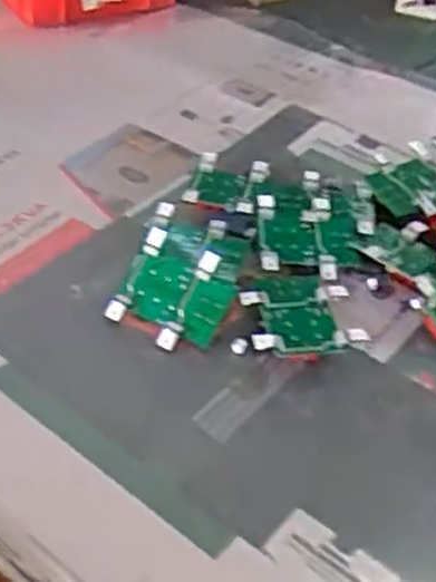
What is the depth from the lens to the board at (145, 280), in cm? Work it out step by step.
Edges: (183, 228), (156, 330)
Actual span across the view ≈ 11.1 cm
Span in pixels = √((183 − 156)² + (330 − 228)²) = 106 px
Focal length ≈ 820 px
Depth = focal length × actual span ÷ span in pixels = 820 × 11.1 ÷ 106 = 85.9 cm
